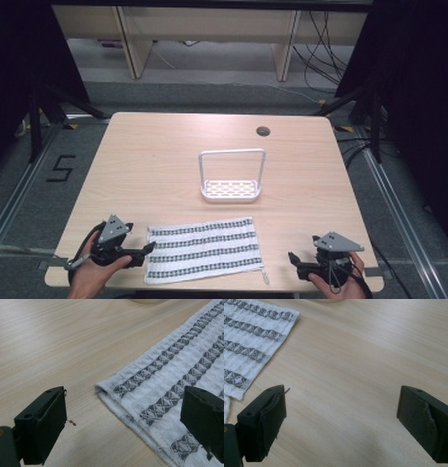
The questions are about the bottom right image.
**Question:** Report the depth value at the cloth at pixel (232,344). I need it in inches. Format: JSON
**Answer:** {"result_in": 6.8}

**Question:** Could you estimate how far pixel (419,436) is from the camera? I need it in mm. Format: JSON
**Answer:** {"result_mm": 81}

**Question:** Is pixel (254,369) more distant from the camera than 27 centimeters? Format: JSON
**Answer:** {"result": false}

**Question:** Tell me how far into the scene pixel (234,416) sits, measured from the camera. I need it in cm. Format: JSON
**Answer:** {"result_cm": 13.2}

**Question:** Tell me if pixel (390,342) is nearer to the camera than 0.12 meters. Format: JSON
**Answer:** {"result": false}

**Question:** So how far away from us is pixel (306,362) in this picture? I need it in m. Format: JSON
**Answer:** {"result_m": 0.164}

